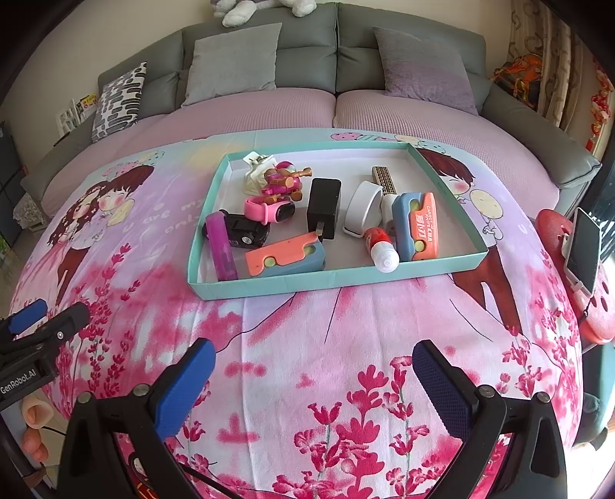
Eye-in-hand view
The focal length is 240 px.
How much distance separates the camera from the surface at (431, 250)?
about 7.8 inches

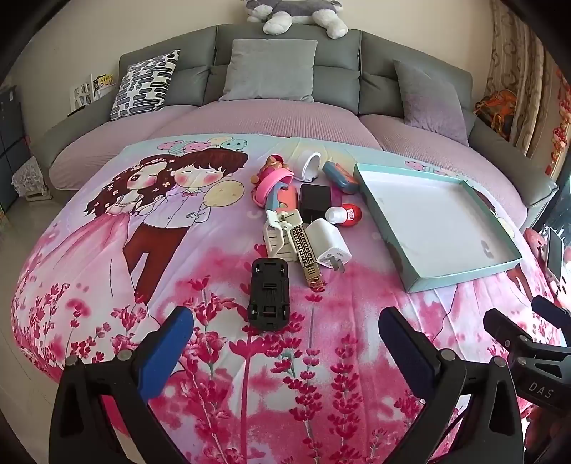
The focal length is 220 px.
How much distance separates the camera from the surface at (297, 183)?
about 13.5 inches

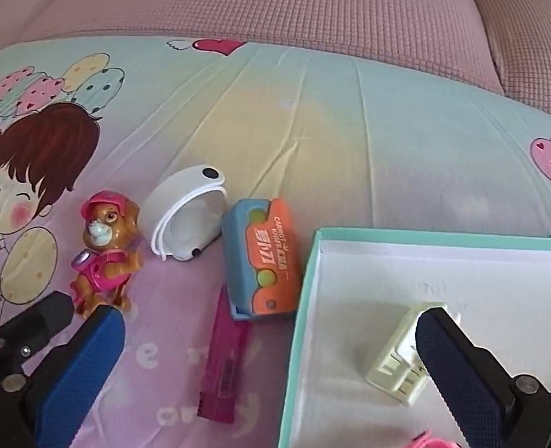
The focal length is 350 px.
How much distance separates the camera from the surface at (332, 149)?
about 9.5 inches

